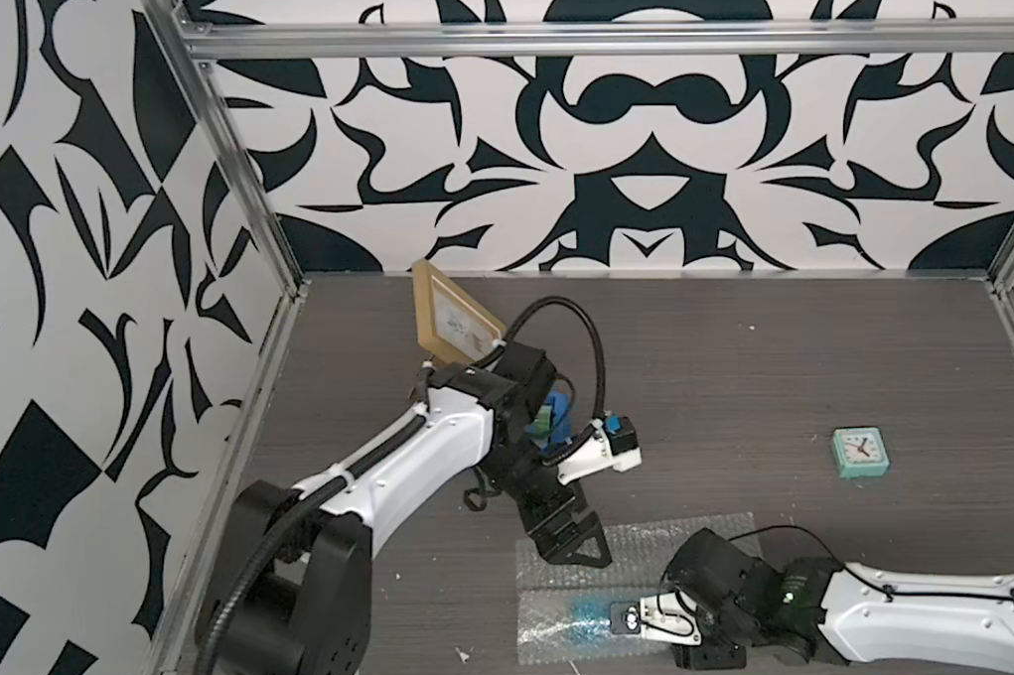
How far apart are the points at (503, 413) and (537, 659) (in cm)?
32.9
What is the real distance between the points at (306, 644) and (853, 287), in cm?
102.6
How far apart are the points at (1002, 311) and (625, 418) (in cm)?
78.2
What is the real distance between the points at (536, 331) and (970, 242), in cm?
71.4
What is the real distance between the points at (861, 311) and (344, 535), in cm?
99.6
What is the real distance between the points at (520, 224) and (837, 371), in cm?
54.0
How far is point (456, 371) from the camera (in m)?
0.663
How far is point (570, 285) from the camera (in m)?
1.250
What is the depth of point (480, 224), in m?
1.185
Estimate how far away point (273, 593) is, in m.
0.492
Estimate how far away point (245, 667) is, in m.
0.472
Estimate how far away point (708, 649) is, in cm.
76.1
